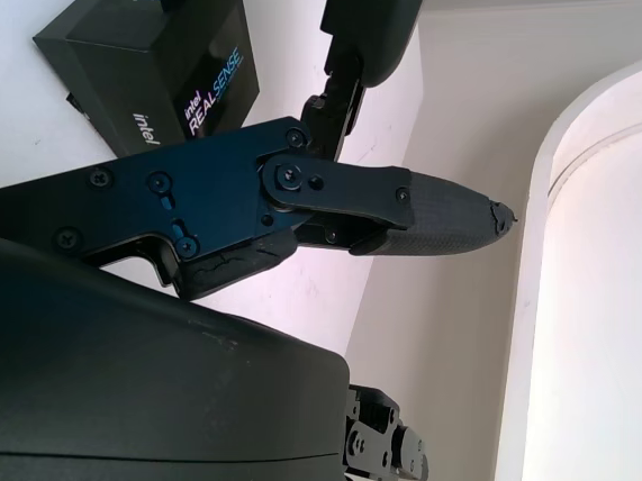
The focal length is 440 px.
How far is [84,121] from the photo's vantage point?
200 millimetres

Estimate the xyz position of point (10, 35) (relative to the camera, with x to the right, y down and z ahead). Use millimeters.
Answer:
(-117, -78, 166)

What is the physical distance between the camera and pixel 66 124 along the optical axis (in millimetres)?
192

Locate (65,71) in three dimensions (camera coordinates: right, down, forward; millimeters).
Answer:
(-106, -70, 181)

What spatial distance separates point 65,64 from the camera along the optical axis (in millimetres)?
179

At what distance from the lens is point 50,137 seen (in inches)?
7.29

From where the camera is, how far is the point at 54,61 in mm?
179

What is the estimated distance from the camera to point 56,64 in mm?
180

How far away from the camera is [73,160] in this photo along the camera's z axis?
0.648 feet

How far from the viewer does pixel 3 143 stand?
168 mm

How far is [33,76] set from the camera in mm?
175

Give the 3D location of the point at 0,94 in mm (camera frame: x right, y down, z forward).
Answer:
(-121, -55, 165)
